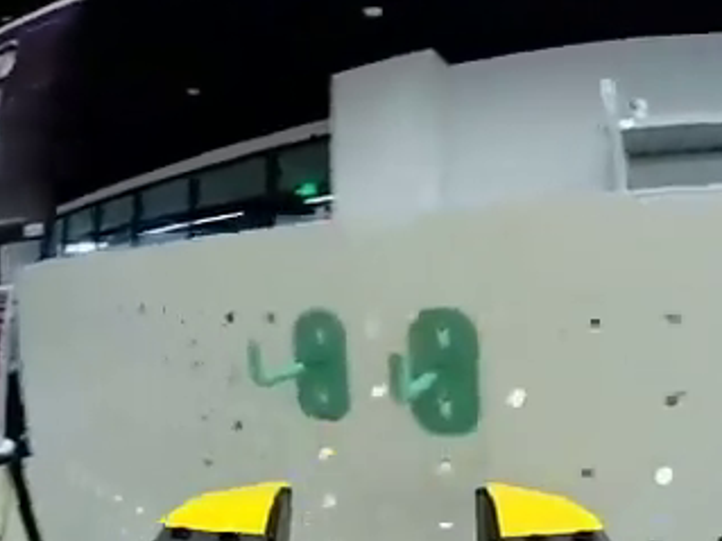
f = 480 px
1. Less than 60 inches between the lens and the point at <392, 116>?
no
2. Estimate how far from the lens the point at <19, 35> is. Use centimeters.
52.5 centimeters
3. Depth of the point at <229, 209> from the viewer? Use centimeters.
414.0 centimeters
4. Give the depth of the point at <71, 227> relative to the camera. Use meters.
5.443 meters
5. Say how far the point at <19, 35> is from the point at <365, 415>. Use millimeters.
751 millimeters
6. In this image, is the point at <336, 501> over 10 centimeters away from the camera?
yes
